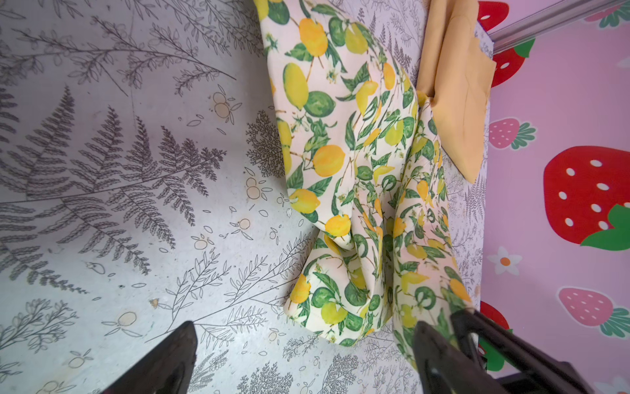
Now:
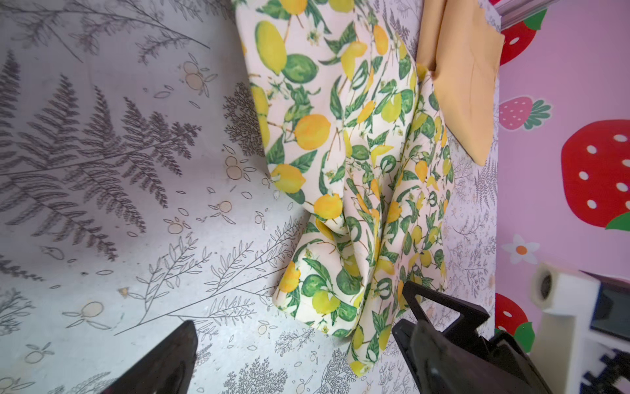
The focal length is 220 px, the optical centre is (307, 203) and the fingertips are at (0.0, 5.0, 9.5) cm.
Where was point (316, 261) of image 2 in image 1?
[326, 275]
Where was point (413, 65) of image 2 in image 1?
[415, 94]
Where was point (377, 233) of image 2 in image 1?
[381, 248]
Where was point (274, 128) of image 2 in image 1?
[295, 157]
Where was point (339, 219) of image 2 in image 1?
[346, 237]
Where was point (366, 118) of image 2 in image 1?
[371, 141]
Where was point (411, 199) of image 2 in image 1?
[413, 215]
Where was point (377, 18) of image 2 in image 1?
[386, 56]
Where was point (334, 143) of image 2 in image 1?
[347, 171]
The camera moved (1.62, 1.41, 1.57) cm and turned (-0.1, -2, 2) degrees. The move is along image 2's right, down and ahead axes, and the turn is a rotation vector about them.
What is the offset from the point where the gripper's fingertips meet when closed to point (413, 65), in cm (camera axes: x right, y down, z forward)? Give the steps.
Match in image 1: (415, 94)
Lens distortion: small
Corrected for the turn = (415, 94) rotated by (0.1, 2, -2) degrees = (421, 88)
Parallax in y = 88 - 65 = 23 px
Pixels from centre = 88 - 203 = -115 px
Depth = (focal length × move down - pixels from centre × move ahead) / parallax = (220 × 1.41 - (-115) × 1.57) / 23 = (310.2 - (-180.55)) / 23 = 490.75 / 23 = 21.3 cm
Right of the camera ≈ 10.3 cm
Down from the camera ≈ -12.6 cm
From the fingertips = (right, down, depth) - fingertips = (10.3, -12.6, 21.3) - (0.0, 5.0, 9.5) = (10.3, -17.6, 11.8) cm
Between the fingers? no
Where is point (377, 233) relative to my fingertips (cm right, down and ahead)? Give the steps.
Match in image 1: (381, 248)
Lens distortion: small, but non-square pixels can throw off triangulation
Estimated depth ≈ 20.2 cm
Right of the camera ≈ 6.4 cm
Down from the camera ≈ 2.6 cm
From the fingertips = (right, down, depth) - fingertips = (6.4, 2.6, 20.2) - (0.0, 5.0, 9.5) = (6.4, -2.4, 10.7) cm
Between the fingers? no
